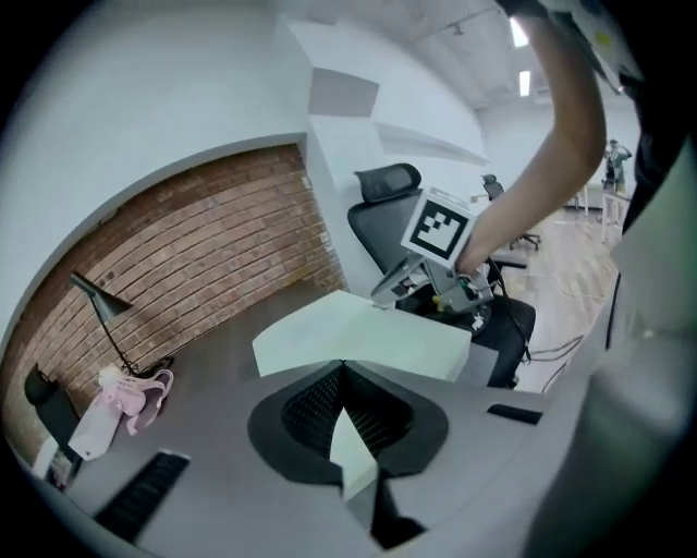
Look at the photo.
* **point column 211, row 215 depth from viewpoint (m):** 0.57
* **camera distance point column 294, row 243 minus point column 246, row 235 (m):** 0.14
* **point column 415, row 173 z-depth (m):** 0.69
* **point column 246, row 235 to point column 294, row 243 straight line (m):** 0.24
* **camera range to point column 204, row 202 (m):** 0.54
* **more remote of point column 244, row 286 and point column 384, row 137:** point column 384, row 137
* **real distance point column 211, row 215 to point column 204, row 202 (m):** 0.07
